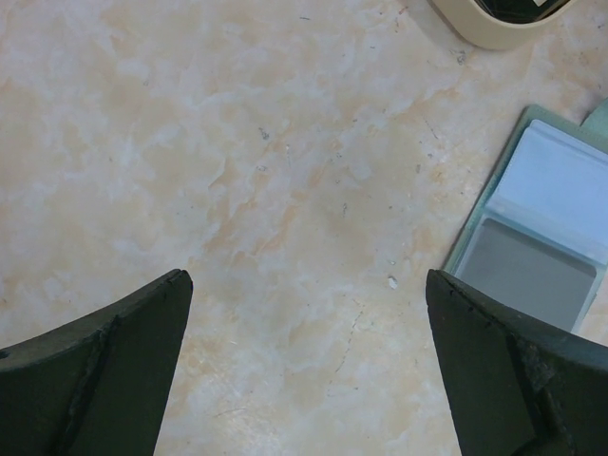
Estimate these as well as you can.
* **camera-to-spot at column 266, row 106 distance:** 306 mm.
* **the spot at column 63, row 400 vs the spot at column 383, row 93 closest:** The spot at column 63, row 400.
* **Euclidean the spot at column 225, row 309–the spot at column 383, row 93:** 198 mm.
